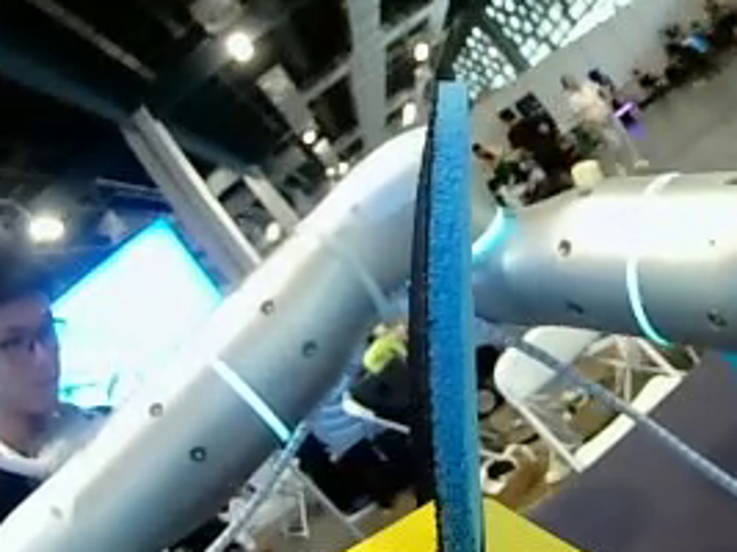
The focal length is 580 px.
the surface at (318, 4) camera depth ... 293.3 inches.
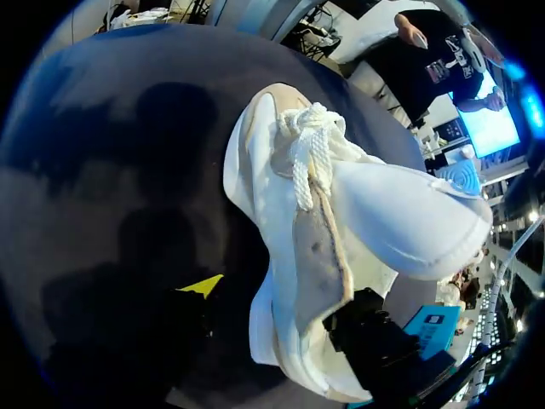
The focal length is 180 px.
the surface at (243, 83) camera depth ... 7.7 inches.
